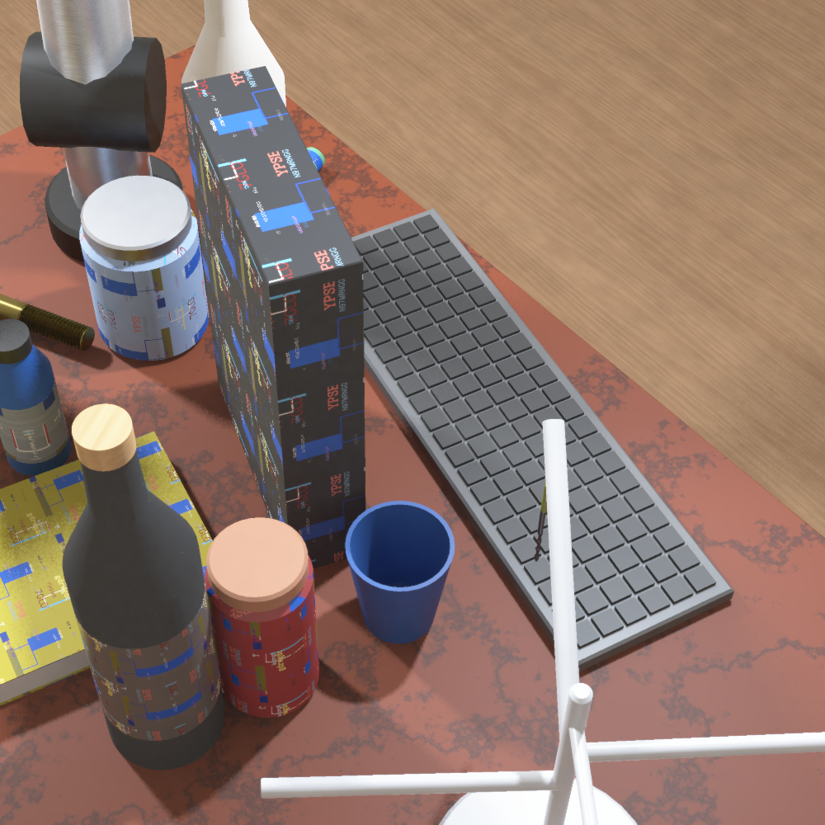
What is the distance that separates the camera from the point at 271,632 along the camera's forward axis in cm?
89.9

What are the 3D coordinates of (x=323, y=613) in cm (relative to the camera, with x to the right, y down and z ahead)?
(-6.1, 13.8, 103.6)

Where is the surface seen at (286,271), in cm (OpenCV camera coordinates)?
(-7.0, -7.9, 83.9)

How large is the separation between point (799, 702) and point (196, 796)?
0.399 meters

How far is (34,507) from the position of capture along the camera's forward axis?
1059mm

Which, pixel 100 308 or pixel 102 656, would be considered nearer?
pixel 102 656

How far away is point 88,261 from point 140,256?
0.159 feet

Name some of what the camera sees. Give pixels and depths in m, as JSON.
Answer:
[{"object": "keyboard", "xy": [493, 443], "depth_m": 1.117}]

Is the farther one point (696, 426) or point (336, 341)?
point (696, 426)

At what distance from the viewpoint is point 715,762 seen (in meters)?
0.970

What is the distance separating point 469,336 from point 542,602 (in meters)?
0.248

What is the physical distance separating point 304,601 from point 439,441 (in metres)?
0.246

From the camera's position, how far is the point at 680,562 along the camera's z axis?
104.8 centimetres

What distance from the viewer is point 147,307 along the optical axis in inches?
44.40

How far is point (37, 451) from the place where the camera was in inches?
42.78

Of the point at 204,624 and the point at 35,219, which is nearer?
the point at 204,624

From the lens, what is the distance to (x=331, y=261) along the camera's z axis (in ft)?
2.770

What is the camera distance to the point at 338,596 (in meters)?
1.045
